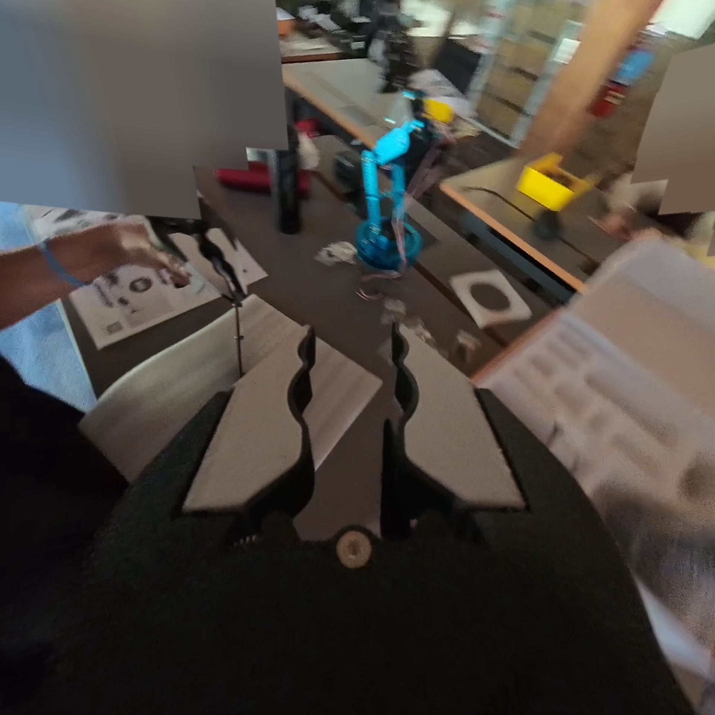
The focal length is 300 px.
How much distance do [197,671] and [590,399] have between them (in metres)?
0.52

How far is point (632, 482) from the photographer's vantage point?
37.6 cm

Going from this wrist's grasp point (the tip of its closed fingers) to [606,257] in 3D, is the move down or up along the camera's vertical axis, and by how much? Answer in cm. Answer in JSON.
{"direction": "up", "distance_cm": 38.3}

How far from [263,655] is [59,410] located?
50.2cm

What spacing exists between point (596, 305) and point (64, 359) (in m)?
2.20

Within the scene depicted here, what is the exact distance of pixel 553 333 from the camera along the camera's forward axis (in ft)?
1.59

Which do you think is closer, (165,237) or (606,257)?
(165,237)

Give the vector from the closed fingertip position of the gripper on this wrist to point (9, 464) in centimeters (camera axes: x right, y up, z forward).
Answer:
(-32.4, -11.6, 12.8)

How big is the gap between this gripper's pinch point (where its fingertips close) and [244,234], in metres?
0.57

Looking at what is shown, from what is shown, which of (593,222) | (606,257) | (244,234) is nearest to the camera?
(244,234)

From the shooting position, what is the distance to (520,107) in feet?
11.23

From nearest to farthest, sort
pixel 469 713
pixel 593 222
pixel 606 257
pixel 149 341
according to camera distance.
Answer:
pixel 469 713 → pixel 149 341 → pixel 606 257 → pixel 593 222

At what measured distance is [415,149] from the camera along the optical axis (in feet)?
1.38

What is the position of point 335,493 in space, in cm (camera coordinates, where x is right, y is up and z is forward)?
(-2.8, -17.3, 38.2)

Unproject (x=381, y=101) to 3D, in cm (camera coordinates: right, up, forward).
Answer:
(15.4, 161.1, 189.1)

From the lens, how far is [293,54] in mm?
2268

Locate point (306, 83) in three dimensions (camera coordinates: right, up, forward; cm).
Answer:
(-32.4, 174.3, 191.2)

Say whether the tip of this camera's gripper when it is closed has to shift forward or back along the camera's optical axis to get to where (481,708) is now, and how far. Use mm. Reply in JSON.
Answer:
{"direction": "back", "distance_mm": 115}

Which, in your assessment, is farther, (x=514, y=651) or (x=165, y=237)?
(x=165, y=237)

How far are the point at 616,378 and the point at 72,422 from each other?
769 millimetres

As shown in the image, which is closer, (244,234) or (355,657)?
(355,657)

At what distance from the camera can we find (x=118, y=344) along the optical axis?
0.46 meters

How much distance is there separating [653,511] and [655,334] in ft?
1.07

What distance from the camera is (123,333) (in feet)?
1.53

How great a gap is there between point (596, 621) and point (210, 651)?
57 mm

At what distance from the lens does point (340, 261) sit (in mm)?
612

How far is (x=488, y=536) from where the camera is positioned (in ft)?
0.19
